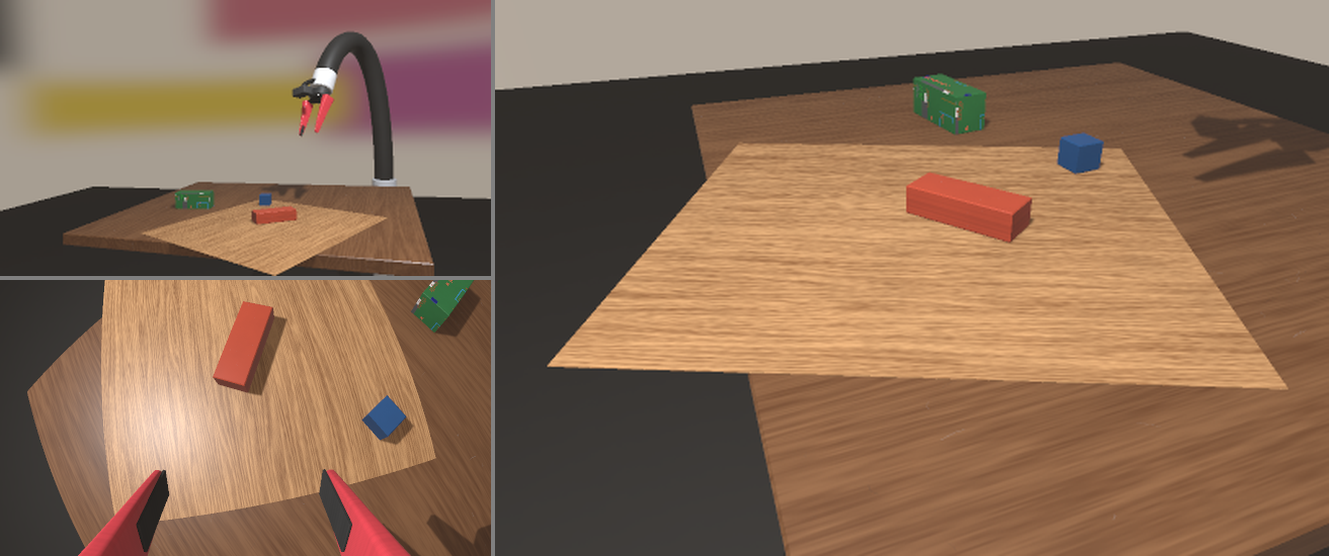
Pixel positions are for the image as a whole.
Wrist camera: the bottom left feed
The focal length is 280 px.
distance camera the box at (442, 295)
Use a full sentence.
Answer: Along the camera's viewing axis, the box at (442, 295) is 287 millimeters out.
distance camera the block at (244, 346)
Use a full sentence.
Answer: Along the camera's viewing axis, the block at (244, 346) is 334 millimeters out.
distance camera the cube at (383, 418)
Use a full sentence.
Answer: Along the camera's viewing axis, the cube at (383, 418) is 286 millimeters out.
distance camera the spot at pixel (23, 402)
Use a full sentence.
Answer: Along the camera's viewing axis, the spot at pixel (23, 402) is 1484 millimeters out.
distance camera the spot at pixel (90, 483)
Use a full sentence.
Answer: Along the camera's viewing axis, the spot at pixel (90, 483) is 363 millimeters out.
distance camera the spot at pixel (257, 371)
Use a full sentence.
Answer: Along the camera's viewing axis, the spot at pixel (257, 371) is 356 millimeters out.
